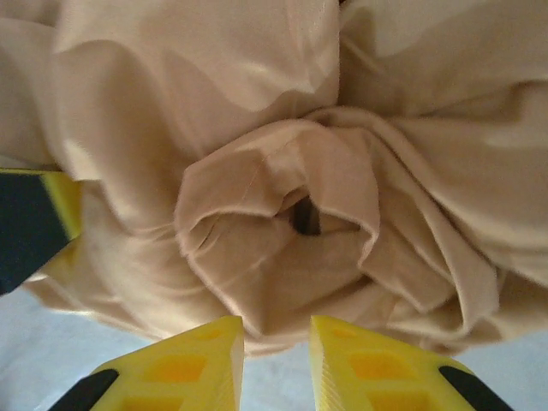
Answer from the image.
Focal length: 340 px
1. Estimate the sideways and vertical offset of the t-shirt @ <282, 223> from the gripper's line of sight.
right 3 mm, up 9 mm
